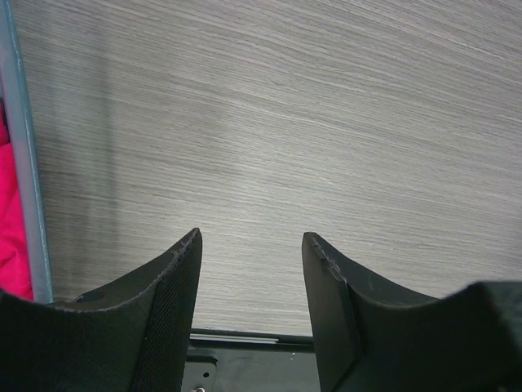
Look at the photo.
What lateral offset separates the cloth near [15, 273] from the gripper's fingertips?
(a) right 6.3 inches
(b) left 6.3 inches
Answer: (b) left 6.3 inches
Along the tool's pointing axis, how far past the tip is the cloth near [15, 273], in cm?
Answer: 1.6 centimetres.
